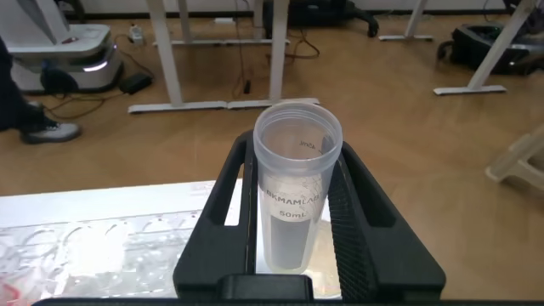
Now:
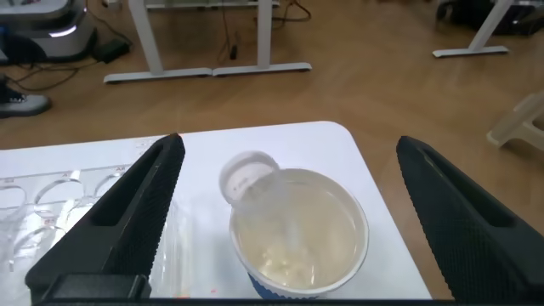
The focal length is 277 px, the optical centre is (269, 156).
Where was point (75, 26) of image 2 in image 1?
[106, 62]
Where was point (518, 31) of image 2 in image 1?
[515, 71]
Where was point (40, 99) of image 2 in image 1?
[72, 127]
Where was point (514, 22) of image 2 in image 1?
[511, 63]
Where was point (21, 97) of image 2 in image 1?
[56, 125]
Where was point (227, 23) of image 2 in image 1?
[241, 59]
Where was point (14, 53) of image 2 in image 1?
[51, 85]
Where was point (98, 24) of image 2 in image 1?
[124, 58]
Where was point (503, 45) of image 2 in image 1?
[501, 84]
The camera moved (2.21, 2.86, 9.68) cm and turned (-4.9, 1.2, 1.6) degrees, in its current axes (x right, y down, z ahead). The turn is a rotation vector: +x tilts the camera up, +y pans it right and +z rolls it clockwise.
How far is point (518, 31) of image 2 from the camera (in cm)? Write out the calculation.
Same point in image 1: (515, 71)
Lens distortion: small
Corrected for the turn = (515, 71) rotated by (4.9, -1.2, -1.6) degrees = (509, 39)
Shift in x = 509 - 518 = -9 px, too small to triangulate
Estimated depth ≈ 207.0 cm
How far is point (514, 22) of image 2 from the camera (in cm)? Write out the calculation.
Same point in image 1: (511, 63)
Lens distortion: small
Corrected for the turn = (511, 63) rotated by (4.9, -1.2, -1.6) degrees = (506, 31)
Shift in y = 31 - 22 = 9 px, too small to triangulate
Estimated depth ≈ 201.7 cm
